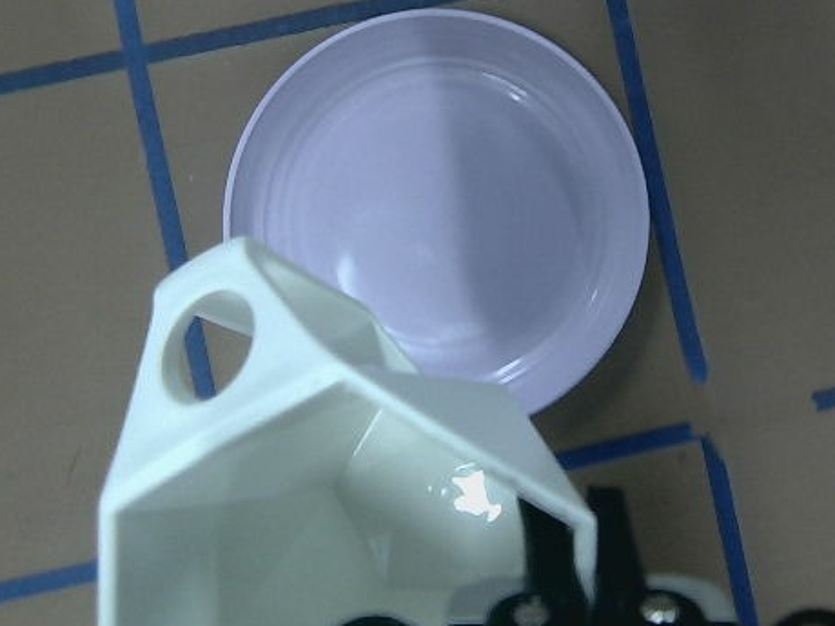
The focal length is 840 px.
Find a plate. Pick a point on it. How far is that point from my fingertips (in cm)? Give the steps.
Where the fingertips would meet: at (581, 529), depth: about 16.0 cm
Plate: at (451, 180), depth: about 41.6 cm
Forward = object depth - fingertip depth = 41.6 - 16.0 = 25.6 cm
Right of the fingertips: about -4.6 cm
Down from the fingertips: about -8.0 cm
Straight-line distance = sqrt(forward^2 + right^2 + down^2) = sqrt(25.6^2 + (-4.6)^2 + (-8.0)^2) = 27.2 cm
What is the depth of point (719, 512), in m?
0.424
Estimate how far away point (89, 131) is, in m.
0.410
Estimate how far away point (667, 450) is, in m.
0.423
